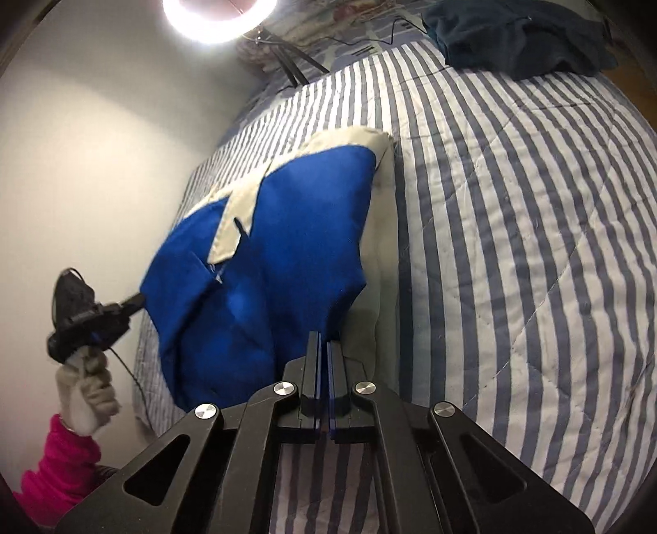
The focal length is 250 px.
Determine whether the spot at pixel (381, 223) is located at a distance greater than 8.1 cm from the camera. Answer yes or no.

yes

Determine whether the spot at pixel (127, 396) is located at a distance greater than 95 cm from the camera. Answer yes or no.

no

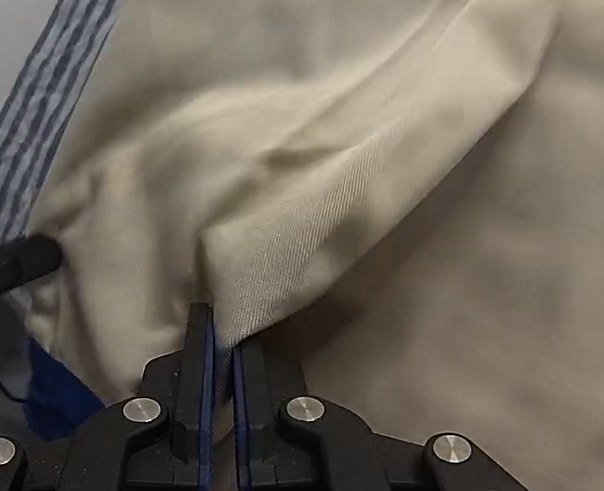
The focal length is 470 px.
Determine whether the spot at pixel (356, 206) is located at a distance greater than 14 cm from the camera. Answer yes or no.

no

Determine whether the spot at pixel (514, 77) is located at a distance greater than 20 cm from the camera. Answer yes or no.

no

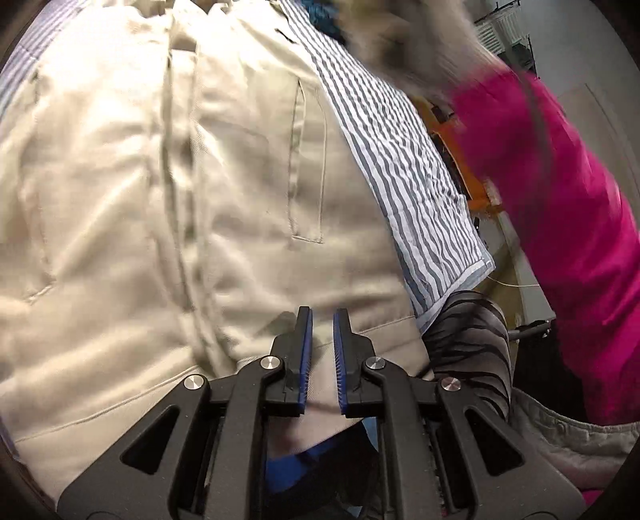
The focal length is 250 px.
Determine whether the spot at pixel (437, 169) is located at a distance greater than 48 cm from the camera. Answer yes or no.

no

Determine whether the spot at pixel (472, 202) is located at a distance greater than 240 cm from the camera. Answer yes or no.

no

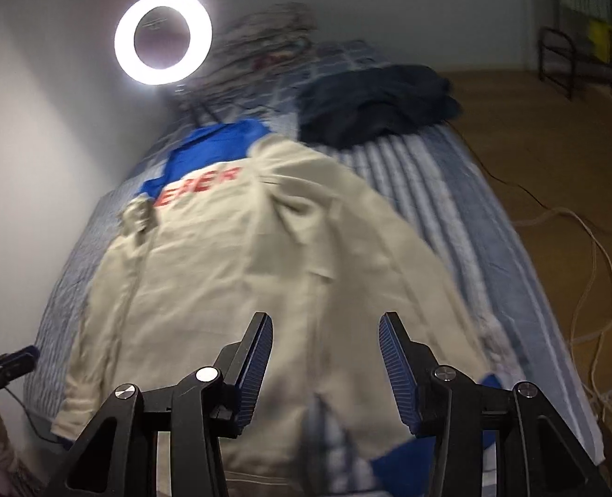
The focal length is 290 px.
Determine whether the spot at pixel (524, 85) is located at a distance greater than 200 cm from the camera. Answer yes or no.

no

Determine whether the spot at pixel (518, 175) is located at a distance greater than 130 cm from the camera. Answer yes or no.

no

